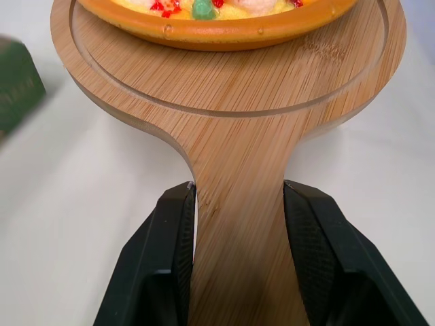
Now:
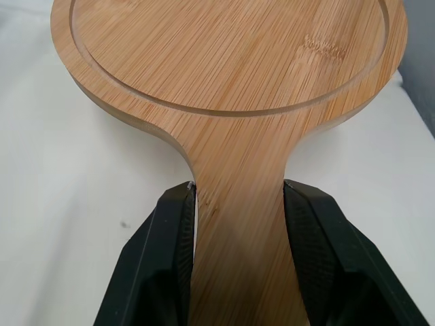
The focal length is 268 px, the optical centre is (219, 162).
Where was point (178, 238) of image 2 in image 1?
on the gripper
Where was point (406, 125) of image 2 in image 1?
out of view
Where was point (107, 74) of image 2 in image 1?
moved
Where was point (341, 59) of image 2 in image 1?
moved
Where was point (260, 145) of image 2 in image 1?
moved
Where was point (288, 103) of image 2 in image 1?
moved
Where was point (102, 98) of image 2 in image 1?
moved
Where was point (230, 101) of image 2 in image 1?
moved
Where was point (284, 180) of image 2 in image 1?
on the gripper
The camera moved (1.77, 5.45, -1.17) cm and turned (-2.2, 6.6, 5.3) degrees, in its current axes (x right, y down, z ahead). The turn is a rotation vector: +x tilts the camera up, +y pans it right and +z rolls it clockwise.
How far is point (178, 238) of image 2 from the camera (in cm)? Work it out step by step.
Same point in image 1: it moves with the camera, so can't triangulate
Depth by eye ≈ 6.5 cm
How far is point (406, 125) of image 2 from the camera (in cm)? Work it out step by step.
Same point in image 1: out of view, so can't triangulate
Depth by eye ≈ 24.1 cm
